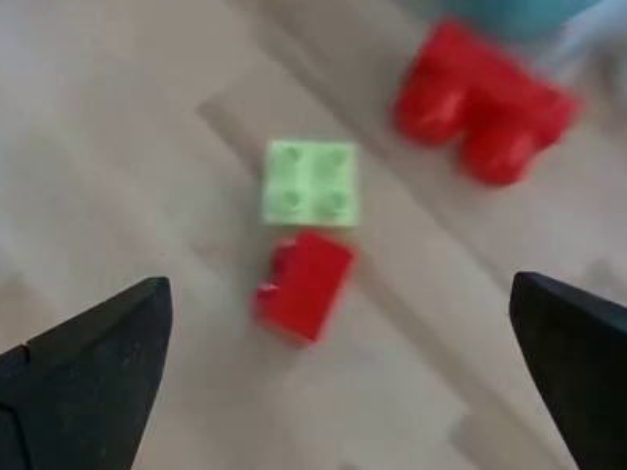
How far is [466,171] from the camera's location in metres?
0.212

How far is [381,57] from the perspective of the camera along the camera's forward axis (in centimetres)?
22.5

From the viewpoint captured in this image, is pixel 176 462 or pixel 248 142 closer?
pixel 176 462

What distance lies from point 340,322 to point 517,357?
0.226 ft

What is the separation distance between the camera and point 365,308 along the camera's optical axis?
19.3cm

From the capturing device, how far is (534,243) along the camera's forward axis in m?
0.211

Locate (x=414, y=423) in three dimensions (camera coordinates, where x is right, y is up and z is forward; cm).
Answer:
(3.6, -6.7, 18.4)

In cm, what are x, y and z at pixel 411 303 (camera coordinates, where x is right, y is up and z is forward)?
(3.7, -2.6, 19.6)

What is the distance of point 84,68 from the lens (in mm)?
202

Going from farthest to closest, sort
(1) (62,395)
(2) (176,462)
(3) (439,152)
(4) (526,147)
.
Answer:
(3) (439,152) → (4) (526,147) → (2) (176,462) → (1) (62,395)

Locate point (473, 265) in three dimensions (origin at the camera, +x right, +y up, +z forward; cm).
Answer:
(6.3, -1.2, 20.4)

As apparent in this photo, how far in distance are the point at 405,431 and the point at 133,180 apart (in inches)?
5.30

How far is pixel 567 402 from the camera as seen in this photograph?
91mm

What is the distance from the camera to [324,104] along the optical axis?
214 millimetres

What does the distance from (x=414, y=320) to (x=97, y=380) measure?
0.454ft

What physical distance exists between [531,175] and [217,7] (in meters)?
0.154

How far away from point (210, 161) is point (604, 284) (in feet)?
0.544

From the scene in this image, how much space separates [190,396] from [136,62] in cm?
13.3

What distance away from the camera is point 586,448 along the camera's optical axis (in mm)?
86

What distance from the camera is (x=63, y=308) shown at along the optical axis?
0.177 meters

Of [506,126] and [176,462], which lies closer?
[176,462]

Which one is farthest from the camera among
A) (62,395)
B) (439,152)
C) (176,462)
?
(439,152)

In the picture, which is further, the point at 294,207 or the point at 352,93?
the point at 352,93
